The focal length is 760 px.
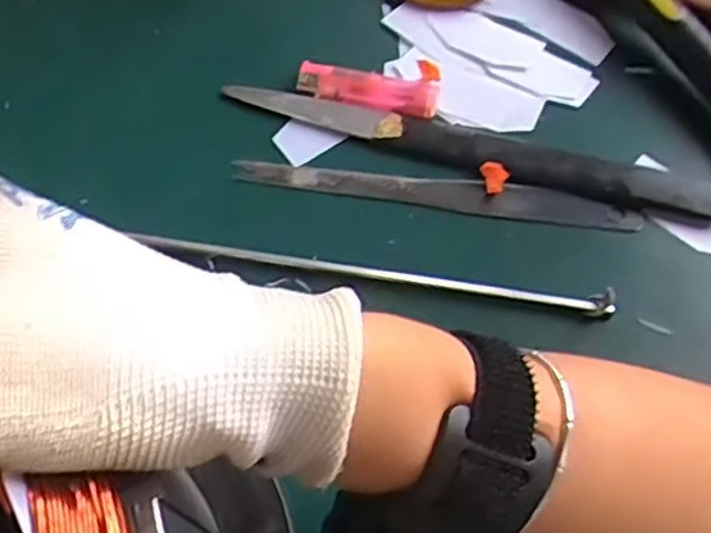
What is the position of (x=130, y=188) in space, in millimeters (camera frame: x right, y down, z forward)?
(-119, -41, 400)

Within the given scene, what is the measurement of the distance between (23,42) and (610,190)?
1.123 feet

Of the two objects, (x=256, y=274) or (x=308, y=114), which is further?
(x=308, y=114)

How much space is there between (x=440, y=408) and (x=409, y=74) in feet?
0.868

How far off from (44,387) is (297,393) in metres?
0.057

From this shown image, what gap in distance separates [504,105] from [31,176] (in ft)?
0.844

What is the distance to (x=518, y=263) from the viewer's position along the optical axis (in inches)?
14.75

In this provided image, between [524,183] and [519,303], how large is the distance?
0.066 meters

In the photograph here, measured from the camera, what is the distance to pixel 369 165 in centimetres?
40.0

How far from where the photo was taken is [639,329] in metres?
0.357

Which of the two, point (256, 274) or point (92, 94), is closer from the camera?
point (256, 274)

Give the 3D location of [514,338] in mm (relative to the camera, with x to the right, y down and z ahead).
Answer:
(77, 35, 364)

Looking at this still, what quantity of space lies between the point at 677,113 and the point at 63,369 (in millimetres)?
380

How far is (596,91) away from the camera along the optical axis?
1.363ft

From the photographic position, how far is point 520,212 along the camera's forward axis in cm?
38.0

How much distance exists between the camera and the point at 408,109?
1.342 feet

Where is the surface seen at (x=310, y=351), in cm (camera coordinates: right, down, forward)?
(-1.1, 2.0, 18.0)

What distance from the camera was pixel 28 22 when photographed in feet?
1.476

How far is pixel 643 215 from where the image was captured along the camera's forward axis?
0.380 meters

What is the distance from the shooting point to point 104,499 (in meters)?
0.174

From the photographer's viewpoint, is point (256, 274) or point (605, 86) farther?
point (605, 86)
